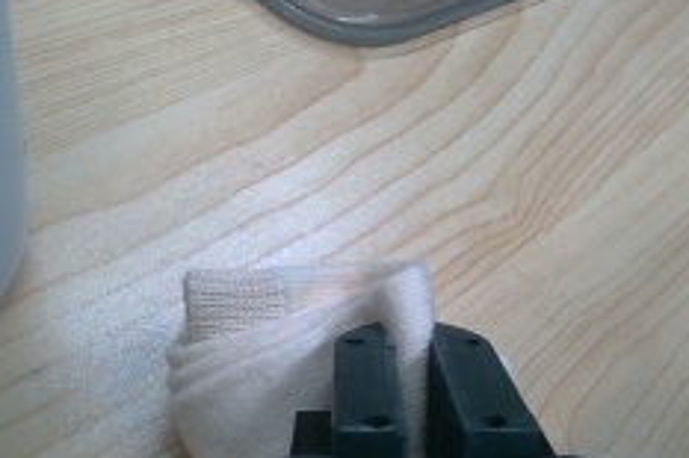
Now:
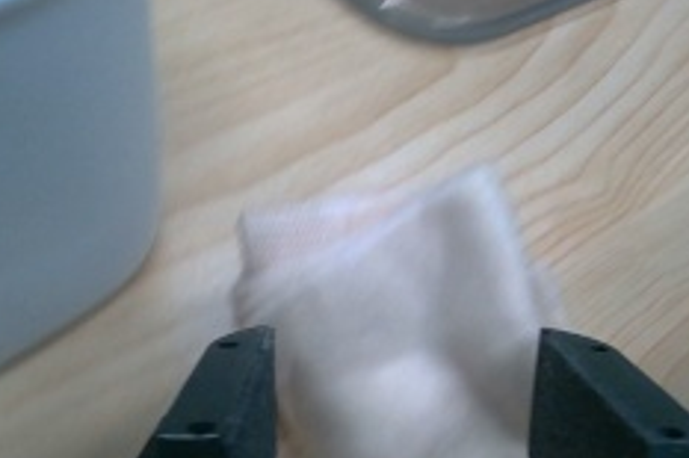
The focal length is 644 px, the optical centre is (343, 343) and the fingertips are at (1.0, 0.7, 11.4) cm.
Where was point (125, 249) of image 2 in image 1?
out of view
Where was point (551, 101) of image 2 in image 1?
[460, 113]
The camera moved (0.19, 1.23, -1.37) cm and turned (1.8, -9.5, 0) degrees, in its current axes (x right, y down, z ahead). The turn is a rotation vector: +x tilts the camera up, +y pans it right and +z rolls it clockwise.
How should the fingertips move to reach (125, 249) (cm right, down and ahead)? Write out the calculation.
In image 1: out of view, so can't triangulate
Depth by eye: about 13.2 cm
Right of the camera = (x - centre x) * depth / focal length = (125 - 343) * 13.2 / 644 = -4.5 cm
Down from the camera = (y - centre y) * depth / focal length = (249 - 343) * 13.2 / 644 = -1.9 cm
Offset = (right, down, depth) - fingertips = (-4.5, -1.9, 13.2) - (1.0, 0.7, 11.4) = (-5.5, -2.6, 1.8) cm
Between the fingers? no
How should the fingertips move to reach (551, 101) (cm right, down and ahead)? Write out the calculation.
In image 1: (460, 113)
Lens distortion: small
Without the rotation = (460, 113) rotated by (-1.8, 9.5, 0) degrees = (573, 126)
Parallax in y = 126 - 101 = 25 px
Pixels from centre = 126 - 343 = -217 px
Depth = (focal length * move down - pixels from centre * move ahead) / parallax = (644 * 1.23 - (-217) * (-1.37)) / 25 = (792.12 - 297.29) / 25 = 494.83 / 25 = 19.8 cm
Right of the camera = (x - centre x) * depth / focal length = (551 - 343) * 19.8 / 644 = 6.4 cm
Down from the camera = (y - centre y) * depth / focal length = (101 - 343) * 19.8 / 644 = -7.4 cm
Offset = (right, down, depth) - fingertips = (6.4, -7.4, 19.8) - (1.0, 0.7, 11.4) = (5.4, -8.1, 8.4) cm
Between the fingers? no
